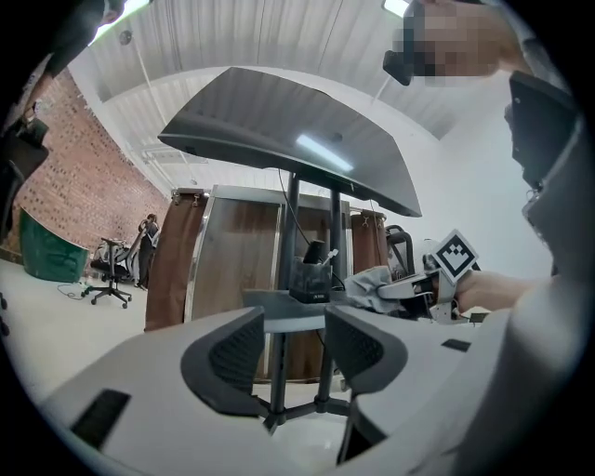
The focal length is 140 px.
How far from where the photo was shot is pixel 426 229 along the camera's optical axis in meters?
2.153

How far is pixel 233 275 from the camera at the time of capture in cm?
64.8

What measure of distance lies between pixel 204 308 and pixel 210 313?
4.0 cm

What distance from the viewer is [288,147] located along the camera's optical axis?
0.476 meters

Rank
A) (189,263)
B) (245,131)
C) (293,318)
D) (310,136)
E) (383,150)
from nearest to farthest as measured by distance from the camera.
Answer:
(293,318), (245,131), (310,136), (189,263), (383,150)

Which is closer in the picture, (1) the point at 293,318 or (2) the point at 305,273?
(1) the point at 293,318

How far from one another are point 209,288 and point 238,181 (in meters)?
3.481

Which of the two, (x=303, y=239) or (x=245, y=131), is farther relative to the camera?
(x=303, y=239)

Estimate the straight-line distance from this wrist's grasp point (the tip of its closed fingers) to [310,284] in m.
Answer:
0.217

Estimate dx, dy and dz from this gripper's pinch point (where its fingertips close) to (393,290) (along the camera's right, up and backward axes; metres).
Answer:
(0.180, -0.055, -0.127)

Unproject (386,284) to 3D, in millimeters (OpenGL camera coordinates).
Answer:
(183, -100, -258)

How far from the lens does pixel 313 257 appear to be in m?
0.350

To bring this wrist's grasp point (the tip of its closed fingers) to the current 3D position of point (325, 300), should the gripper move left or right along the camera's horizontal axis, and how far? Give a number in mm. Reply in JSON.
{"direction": "right", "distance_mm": 57}

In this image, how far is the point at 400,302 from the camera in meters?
0.235

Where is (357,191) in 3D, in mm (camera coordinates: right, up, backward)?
(273, 207, -607)

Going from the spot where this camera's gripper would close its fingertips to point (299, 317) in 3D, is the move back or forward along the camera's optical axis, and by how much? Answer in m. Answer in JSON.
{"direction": "forward", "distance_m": 0.107}

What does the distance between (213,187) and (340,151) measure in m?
0.754

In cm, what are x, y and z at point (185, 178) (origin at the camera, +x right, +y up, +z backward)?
(-334.9, 169.9, -330.1)

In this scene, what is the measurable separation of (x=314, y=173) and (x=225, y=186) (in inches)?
22.68

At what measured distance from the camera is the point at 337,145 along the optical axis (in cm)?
59.0

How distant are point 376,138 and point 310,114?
0.529 m

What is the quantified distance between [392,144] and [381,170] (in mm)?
528

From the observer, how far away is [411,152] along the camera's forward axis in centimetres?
237.5

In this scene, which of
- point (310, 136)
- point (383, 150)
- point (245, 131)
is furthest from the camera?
point (383, 150)

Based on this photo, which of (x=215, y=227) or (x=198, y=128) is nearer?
(x=198, y=128)

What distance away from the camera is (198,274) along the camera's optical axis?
60.9cm

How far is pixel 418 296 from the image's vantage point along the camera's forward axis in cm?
20.6
